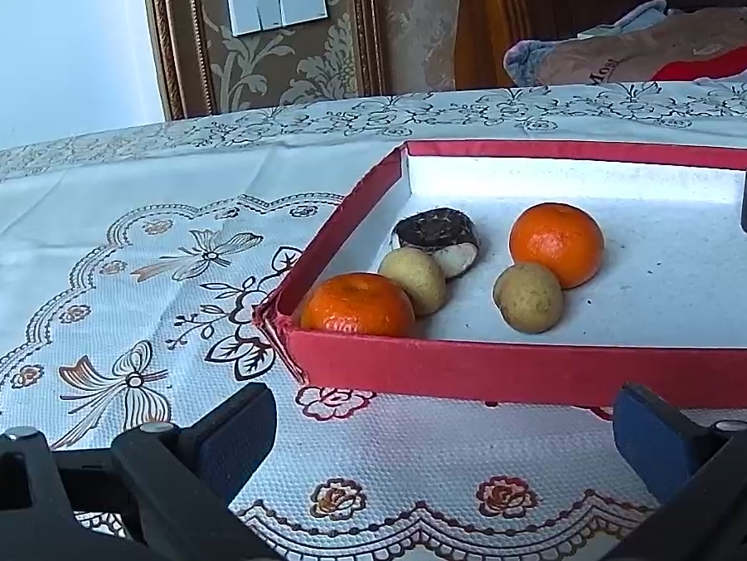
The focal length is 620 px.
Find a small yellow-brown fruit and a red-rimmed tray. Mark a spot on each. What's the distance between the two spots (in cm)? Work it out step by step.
Small yellow-brown fruit: pixel (527, 291), depth ≈ 24.5 cm
Red-rimmed tray: pixel (693, 310), depth ≈ 26.0 cm
Offset in the image plane ≈ 7.8 cm
Depth offset = 26.0 − 24.5 = 1.5 cm
Distance = √(offset in the image plane² + depth offset²) = √(7.8² + 1.5²) = 7.9 cm
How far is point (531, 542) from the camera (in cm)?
16.7
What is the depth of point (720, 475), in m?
0.08
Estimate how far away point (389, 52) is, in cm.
116.6
